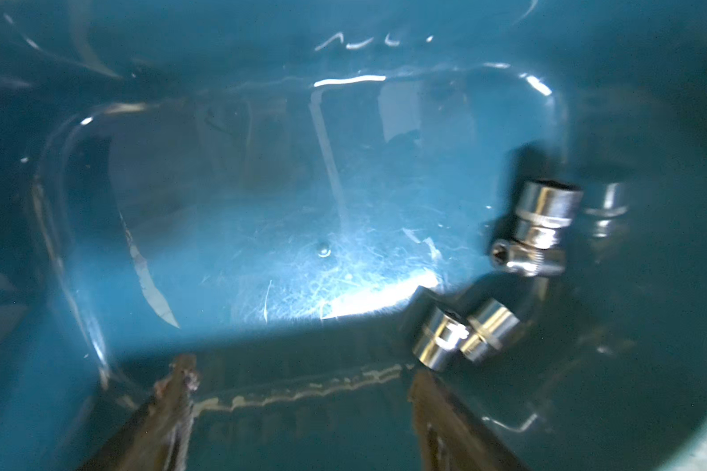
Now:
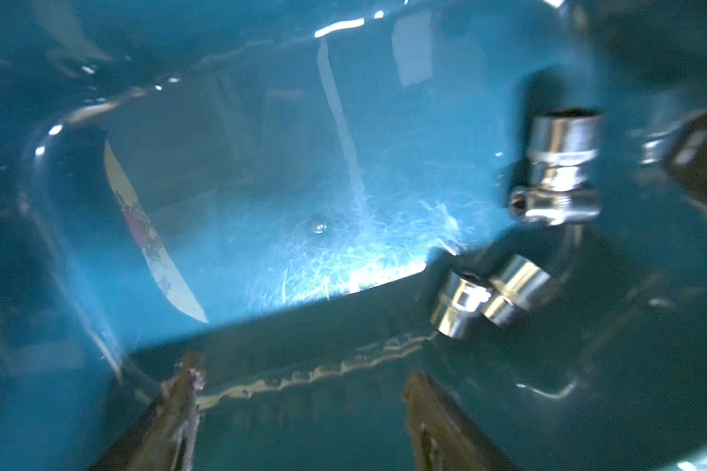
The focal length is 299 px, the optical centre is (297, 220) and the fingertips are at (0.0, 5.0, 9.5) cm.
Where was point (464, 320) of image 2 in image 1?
[443, 353]
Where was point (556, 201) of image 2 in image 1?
[532, 256]
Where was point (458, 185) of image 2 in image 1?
[449, 231]
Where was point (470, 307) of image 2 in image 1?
[451, 342]
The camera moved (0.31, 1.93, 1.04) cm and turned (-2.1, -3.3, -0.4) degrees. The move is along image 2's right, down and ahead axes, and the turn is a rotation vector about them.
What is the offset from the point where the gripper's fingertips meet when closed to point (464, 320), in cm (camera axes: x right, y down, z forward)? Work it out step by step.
In image 1: (443, 353)
Lens distortion: small, but non-square pixels can throw off triangulation
Estimated depth ≈ 13.7 cm
Right of the camera ≈ 7.7 cm
Down from the camera ≈ 4.3 cm
Offset = (right, down, depth) - fingertips = (7.7, 4.3, 13.7) - (0.0, 5.0, 9.5) = (7.7, -0.7, 4.2) cm
If I closed now, would that point be between the fingertips? no
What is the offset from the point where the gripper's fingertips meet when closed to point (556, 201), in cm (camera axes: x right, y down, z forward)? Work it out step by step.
In image 1: (532, 256)
Lens distortion: small
Corrected for the turn = (532, 256) rotated by (2.1, 3.3, 0.4) degrees = (560, 248)
Shift in y = 248 - 201 = 47 px
Pixels from centre = 248 - 220 = 28 px
Depth = (focal length × move down - pixels from centre × move ahead) / shift = (299 × 1.93 - 28 × 1.04) / 47 = (577.07 - 29.12) / 47 = 547.95 / 47 = 11.7 cm
Right of the camera = (x - centre x) × depth / focal length = (556 - 297) × 11.7 / 299 = 10.1 cm
Down from the camera = (y - centre y) × depth / focal length = (201 - 220) × 11.7 / 299 = -0.7 cm
Offset = (right, down, depth) - fingertips = (10.1, -0.7, 11.7) - (0.0, 5.0, 9.5) = (10.1, -5.7, 2.2) cm
If I closed now, would that point be between the fingertips? no
